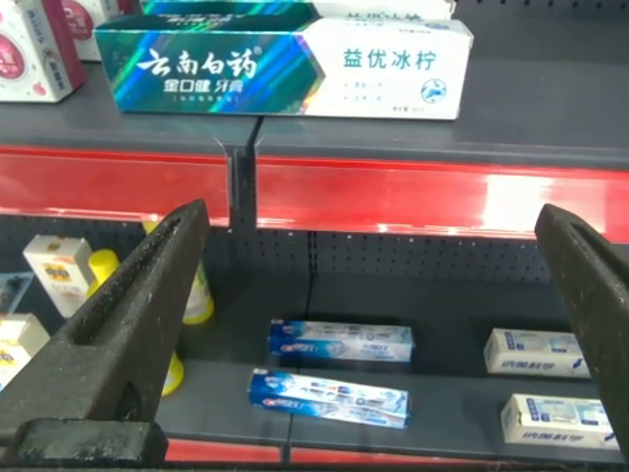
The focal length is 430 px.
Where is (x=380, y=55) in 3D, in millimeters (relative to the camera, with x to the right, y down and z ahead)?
(38, -102, 239)

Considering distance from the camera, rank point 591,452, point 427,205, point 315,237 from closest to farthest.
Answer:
point 427,205, point 591,452, point 315,237

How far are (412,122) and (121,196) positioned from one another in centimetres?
18.3

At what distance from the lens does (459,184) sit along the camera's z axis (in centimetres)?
23.2

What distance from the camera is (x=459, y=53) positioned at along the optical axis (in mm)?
232

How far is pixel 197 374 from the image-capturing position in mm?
584

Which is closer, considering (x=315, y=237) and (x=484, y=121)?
(x=484, y=121)

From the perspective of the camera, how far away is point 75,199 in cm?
26.6

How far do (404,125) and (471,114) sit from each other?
0.047m

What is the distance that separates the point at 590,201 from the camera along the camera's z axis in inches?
8.97

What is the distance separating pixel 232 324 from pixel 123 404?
1.904ft

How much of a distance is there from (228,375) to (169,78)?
1.404 ft

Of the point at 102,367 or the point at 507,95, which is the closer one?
the point at 102,367

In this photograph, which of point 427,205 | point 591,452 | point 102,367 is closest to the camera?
point 102,367

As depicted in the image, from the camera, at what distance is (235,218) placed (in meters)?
0.262

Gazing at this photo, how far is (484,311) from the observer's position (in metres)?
0.664

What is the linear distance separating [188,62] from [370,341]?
44.4cm

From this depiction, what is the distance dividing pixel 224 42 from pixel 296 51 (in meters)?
0.042

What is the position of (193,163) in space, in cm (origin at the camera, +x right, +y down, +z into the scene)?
(-7.0, -4.2, 25.3)

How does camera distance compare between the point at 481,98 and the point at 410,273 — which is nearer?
the point at 481,98

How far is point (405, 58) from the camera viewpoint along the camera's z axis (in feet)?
0.781

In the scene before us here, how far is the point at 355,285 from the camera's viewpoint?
2.306 ft

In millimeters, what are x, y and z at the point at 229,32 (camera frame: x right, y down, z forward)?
(-47, -116, 246)
